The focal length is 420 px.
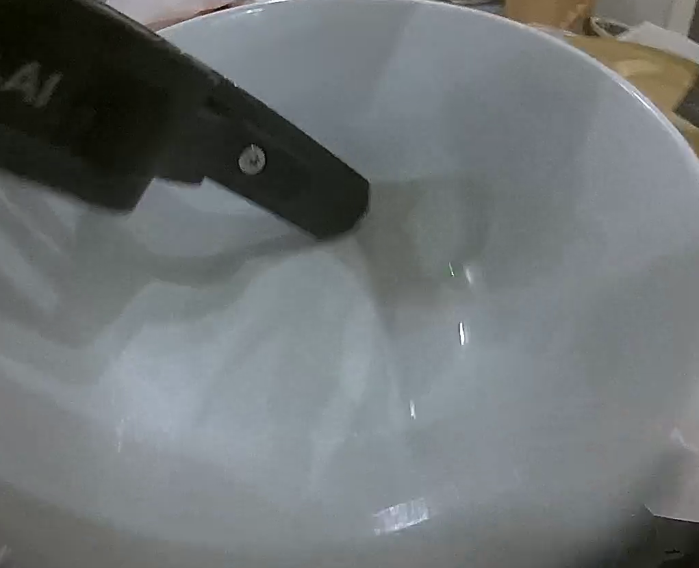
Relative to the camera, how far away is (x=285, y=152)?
7.5 centimetres

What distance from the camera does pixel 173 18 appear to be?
310mm

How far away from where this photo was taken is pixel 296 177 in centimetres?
8.2

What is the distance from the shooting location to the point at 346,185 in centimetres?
9.2
